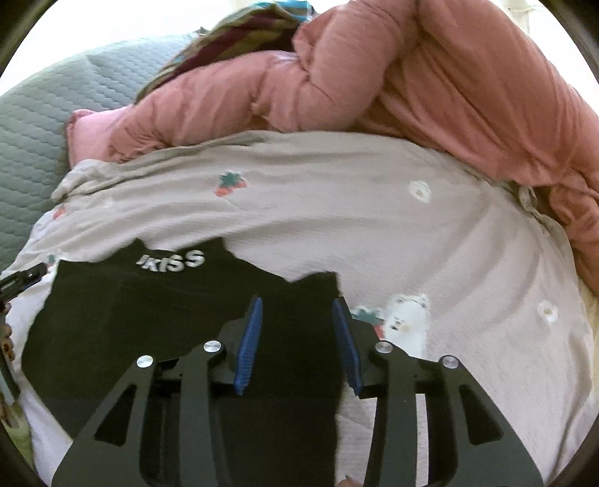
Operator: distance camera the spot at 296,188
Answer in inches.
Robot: 12.2 in, roughly.
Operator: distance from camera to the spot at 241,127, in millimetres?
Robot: About 404 mm.
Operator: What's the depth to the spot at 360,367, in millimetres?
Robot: Depth: 69 mm.
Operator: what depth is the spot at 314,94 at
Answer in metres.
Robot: 0.305 m or so.
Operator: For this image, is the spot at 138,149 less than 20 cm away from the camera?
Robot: no
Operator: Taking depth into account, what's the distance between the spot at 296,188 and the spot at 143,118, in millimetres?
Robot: I'd say 394 mm.
